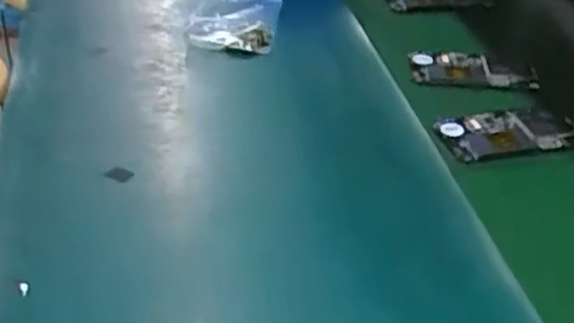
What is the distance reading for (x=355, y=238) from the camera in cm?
49.3

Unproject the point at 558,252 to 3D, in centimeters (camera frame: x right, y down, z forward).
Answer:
(19.8, 6.7, 53.2)

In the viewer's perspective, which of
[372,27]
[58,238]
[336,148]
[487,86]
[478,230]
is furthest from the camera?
[372,27]

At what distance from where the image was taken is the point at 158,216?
525 millimetres

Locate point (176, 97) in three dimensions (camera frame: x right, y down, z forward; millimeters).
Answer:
(-100, -58, 665)

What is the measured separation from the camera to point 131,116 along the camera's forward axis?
2.099ft

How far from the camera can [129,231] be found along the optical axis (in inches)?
20.51

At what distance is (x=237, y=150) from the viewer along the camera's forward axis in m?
0.594

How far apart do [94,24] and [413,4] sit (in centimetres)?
36.2

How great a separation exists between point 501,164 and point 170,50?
0.340 m

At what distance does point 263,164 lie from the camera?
0.574 metres

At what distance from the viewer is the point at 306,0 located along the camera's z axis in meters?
0.861

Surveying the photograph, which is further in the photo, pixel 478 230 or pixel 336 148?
pixel 336 148

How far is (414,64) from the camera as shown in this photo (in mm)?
753

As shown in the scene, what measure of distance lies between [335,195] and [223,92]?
19.6 cm

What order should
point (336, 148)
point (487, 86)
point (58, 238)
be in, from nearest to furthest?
1. point (58, 238)
2. point (336, 148)
3. point (487, 86)

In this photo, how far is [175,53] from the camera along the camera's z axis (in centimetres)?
72.9

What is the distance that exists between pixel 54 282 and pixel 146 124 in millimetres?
196

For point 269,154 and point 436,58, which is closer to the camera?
point 269,154

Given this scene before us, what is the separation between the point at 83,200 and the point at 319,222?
0.185m

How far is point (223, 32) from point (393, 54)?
175 millimetres

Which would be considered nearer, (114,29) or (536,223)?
(536,223)

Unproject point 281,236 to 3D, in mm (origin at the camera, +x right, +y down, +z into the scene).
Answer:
(-4, 53, 504)
